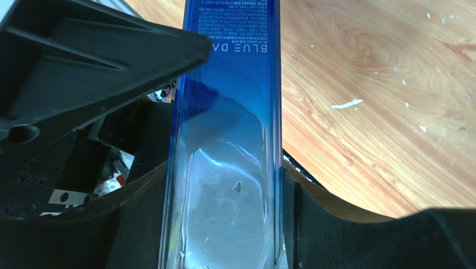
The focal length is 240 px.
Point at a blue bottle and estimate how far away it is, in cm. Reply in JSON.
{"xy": [222, 230], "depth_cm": 10.2}
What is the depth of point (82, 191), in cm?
16.6
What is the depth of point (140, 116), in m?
0.198
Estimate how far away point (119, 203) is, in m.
0.079
